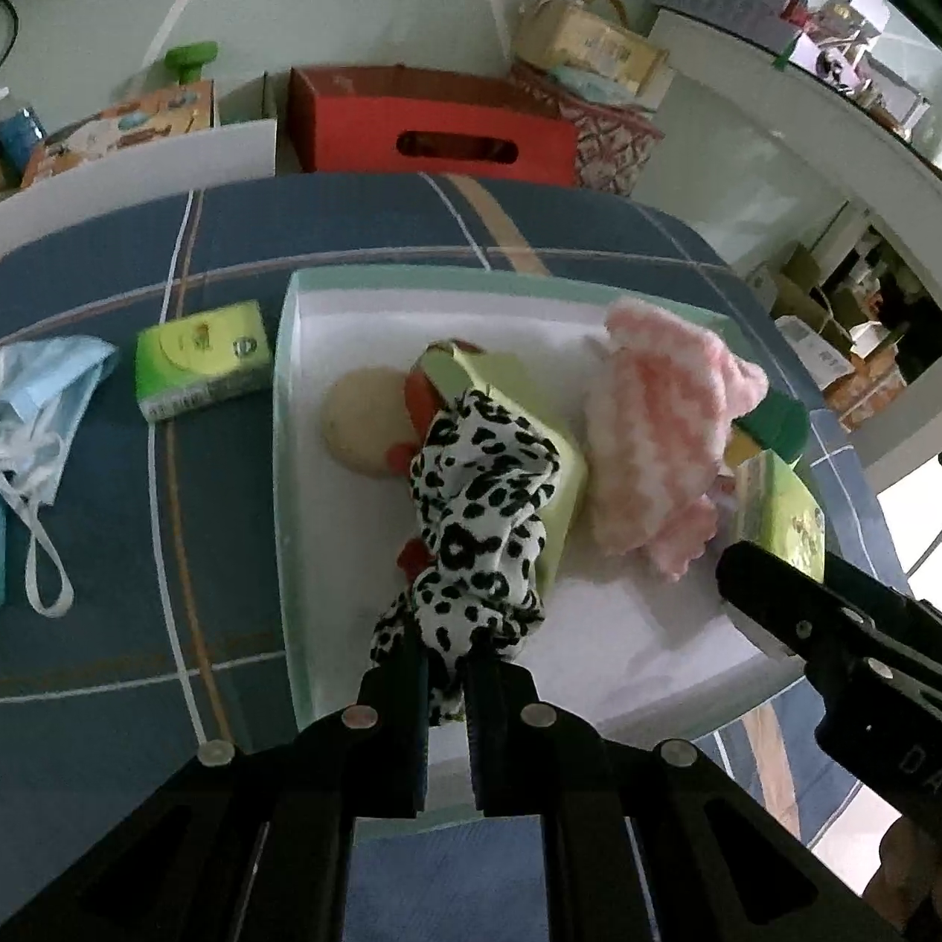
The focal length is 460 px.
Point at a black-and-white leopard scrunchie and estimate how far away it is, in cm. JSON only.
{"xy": [479, 536], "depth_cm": 10.5}
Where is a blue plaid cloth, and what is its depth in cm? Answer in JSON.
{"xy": [70, 707], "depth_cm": 12.1}
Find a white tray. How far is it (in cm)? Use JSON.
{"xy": [360, 350], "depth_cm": 20.8}
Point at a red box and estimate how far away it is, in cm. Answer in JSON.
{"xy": [427, 135], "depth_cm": 36.8}
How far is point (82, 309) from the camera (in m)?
0.193
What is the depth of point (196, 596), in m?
0.152
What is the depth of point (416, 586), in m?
0.110
